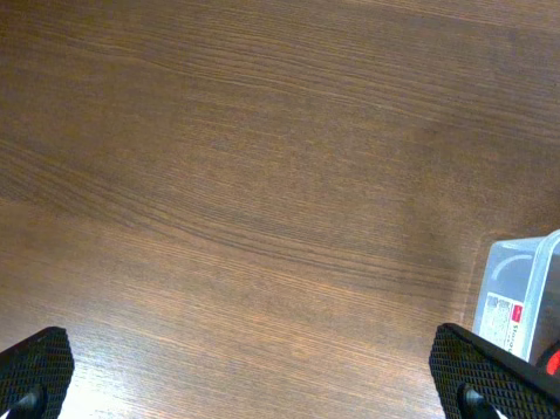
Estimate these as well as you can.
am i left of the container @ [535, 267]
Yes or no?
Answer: yes
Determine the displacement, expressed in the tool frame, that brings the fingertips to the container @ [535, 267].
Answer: right 0.193 m / down 0.076 m / forward 0.145 m
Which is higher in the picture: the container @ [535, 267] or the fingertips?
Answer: the container @ [535, 267]
